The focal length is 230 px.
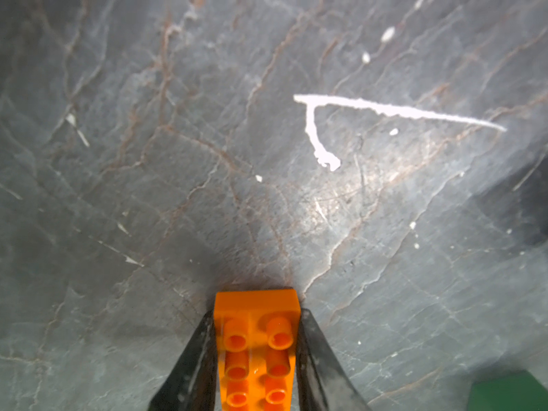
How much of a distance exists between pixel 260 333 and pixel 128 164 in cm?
7.0

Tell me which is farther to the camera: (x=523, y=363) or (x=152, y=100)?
(x=523, y=363)

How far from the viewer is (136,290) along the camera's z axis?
81 mm

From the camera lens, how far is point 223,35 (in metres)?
0.054

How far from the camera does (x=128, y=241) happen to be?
0.073 m

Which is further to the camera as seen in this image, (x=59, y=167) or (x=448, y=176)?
(x=448, y=176)

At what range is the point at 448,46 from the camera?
0.064m

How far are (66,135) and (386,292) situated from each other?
0.396 feet

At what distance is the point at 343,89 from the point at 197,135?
42 mm

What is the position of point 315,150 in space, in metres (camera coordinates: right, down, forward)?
(0.012, -0.016, 0.070)

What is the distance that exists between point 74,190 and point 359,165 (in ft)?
0.285

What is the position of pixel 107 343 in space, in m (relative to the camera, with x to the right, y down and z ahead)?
(-0.067, 0.052, 0.089)

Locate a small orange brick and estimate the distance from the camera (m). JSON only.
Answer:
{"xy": [254, 341], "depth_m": 0.087}

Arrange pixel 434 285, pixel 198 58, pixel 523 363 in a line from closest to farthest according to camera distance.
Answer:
1. pixel 198 58
2. pixel 434 285
3. pixel 523 363

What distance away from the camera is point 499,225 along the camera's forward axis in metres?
0.093

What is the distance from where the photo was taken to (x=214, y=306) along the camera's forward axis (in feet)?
0.293

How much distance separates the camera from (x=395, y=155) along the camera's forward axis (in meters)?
0.074

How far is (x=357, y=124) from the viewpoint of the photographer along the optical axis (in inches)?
2.70
